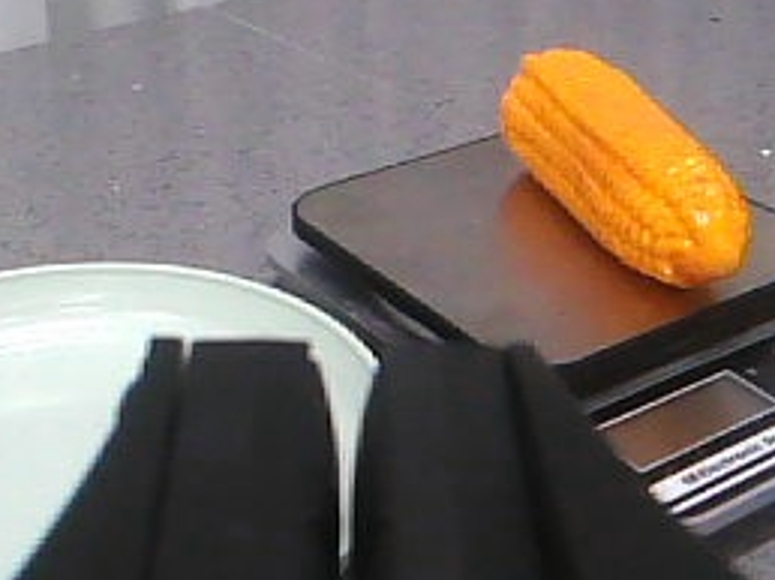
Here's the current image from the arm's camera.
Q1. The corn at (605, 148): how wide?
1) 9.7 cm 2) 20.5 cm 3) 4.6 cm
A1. 3

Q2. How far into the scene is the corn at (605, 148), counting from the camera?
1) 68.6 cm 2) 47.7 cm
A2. 2

